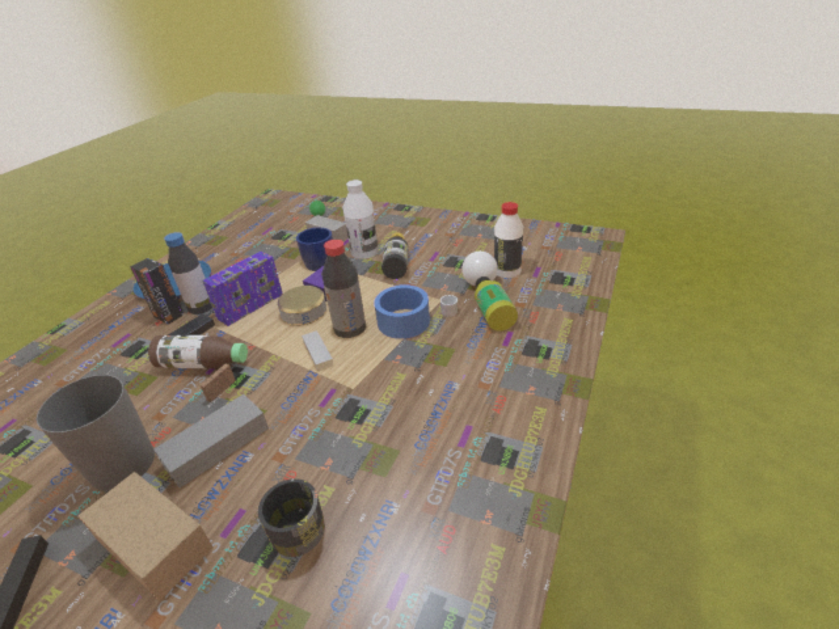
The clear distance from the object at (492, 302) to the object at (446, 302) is 3 cm.
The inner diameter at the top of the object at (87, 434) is 9 cm.
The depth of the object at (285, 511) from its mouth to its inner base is 5 cm.
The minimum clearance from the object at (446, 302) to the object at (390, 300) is 2 cm.
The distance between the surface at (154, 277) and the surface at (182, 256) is 6 cm.
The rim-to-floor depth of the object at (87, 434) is 12 cm.
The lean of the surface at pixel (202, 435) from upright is 90 deg.
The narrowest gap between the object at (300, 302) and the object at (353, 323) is 3 cm.
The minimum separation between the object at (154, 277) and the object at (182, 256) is 1 cm.
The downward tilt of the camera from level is 36 deg.
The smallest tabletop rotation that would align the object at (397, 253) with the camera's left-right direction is 89 deg.
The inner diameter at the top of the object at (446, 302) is 3 cm.
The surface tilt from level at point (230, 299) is 90 deg.
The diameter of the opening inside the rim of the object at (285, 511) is 6 cm.
